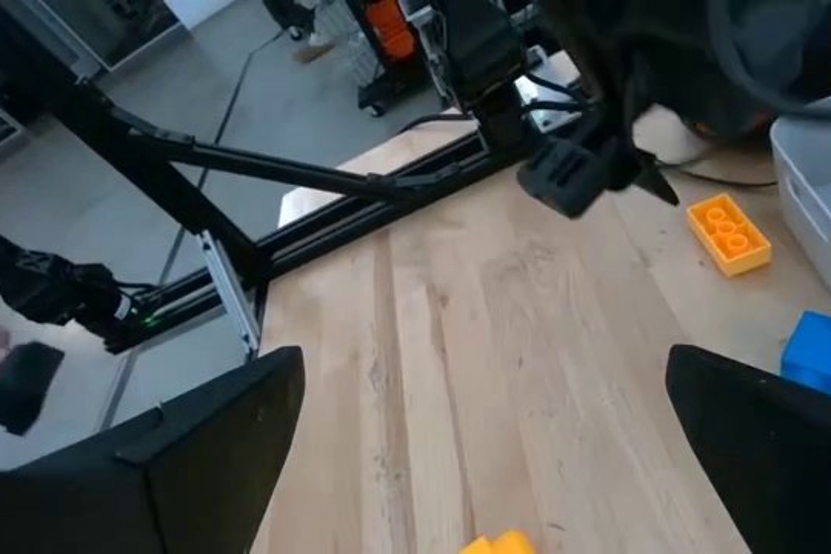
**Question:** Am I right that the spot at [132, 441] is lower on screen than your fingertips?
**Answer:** Yes.

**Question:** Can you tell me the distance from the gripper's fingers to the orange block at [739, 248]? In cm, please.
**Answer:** 33.3 centimeters.

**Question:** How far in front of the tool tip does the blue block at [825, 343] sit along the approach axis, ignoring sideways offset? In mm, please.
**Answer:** 162 millimeters.

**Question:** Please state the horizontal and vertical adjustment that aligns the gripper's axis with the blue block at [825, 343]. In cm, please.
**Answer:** Right by 21.8 centimeters and down by 8.0 centimeters.

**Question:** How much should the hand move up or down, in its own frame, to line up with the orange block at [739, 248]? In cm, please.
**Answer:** Down by 5.0 centimeters.

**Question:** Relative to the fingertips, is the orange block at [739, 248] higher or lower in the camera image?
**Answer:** Higher.

